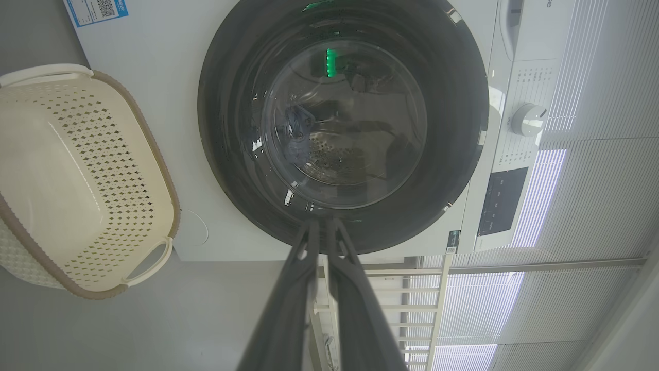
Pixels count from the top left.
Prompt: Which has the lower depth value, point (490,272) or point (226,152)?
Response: point (226,152)

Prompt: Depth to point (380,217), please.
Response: 19.8 in

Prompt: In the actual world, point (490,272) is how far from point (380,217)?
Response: 19.4 in

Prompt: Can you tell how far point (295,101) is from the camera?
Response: 17.7 in

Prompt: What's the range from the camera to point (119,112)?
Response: 15.3 in

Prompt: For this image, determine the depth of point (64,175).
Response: 15.8 in

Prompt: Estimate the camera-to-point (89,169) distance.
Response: 17.1 in

